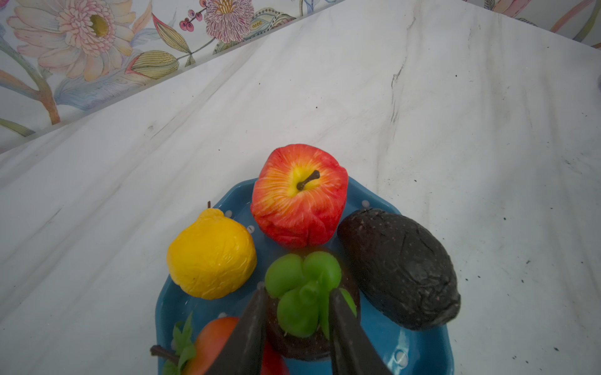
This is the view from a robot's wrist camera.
The blackish avocado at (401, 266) should sit in the middle of the final image. Adding canvas is not allowed, only trimming: which side, left or right?
a. right b. left
b
Scanning the gripper right-to-left across the camera view, does it line up with the blackish avocado after or before crossing where it is now?
a. after b. before
b
